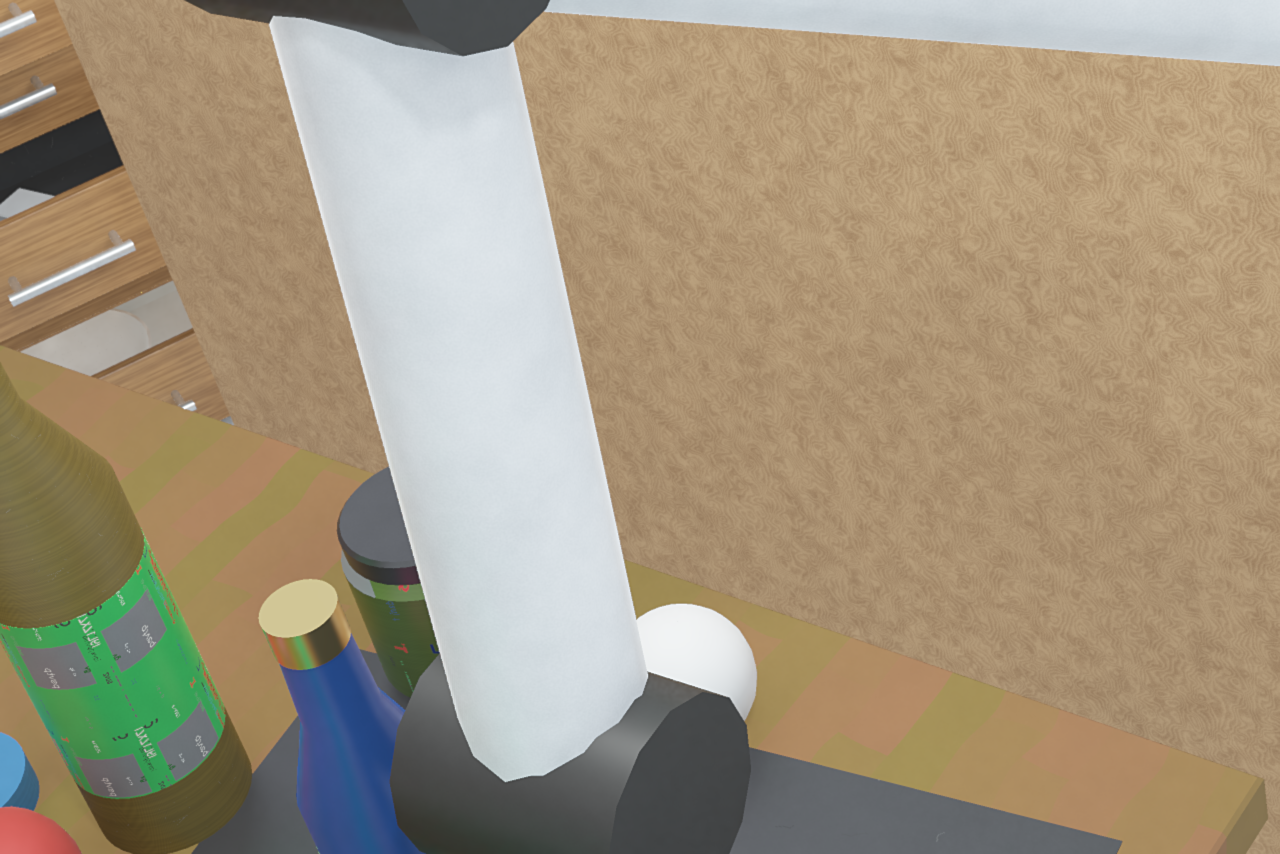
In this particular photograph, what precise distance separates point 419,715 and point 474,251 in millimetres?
214

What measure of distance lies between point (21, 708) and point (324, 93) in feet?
2.104

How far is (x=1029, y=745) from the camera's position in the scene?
1.116m

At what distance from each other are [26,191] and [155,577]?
127.6 cm

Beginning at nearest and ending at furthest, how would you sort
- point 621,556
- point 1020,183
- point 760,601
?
point 621,556 < point 1020,183 < point 760,601

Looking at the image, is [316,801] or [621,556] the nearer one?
[621,556]

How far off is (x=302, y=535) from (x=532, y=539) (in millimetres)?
541

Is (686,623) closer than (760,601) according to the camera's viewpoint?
Yes

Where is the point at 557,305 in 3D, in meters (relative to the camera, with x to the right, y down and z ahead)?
(-0.025, -0.038, 0.790)

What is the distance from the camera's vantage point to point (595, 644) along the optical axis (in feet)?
2.785

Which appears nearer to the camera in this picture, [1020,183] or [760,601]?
[1020,183]

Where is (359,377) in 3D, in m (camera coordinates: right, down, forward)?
(-0.220, -0.039, 2.003)

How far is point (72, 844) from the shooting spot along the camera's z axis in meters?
1.137

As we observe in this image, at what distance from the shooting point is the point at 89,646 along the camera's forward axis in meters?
1.099

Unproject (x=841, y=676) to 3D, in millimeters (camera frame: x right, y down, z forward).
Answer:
(92, 114, 1173)

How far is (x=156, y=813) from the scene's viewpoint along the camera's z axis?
116.5 centimetres

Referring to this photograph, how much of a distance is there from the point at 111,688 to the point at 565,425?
389 millimetres

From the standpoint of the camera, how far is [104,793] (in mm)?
1159

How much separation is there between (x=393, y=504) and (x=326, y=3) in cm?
51.4

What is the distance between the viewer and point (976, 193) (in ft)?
4.781

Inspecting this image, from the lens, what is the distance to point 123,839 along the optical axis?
3.875ft

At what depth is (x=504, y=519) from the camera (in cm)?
80.9

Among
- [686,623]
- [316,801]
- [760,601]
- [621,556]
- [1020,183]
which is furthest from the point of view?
[760,601]
